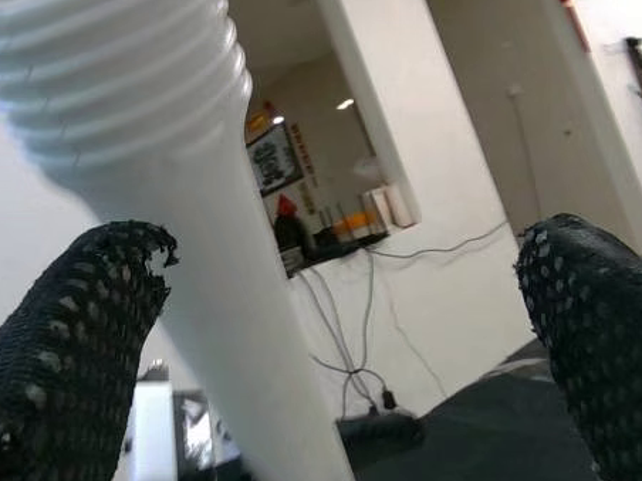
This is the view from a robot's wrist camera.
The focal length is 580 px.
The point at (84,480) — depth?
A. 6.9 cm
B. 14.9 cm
A.
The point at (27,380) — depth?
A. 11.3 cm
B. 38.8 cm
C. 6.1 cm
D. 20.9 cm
C.
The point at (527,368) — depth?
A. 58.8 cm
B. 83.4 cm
B.
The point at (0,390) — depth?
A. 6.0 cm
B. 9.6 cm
A.
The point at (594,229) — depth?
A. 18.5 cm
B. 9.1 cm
B.
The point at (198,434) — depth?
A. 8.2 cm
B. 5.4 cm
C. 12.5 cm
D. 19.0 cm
D.
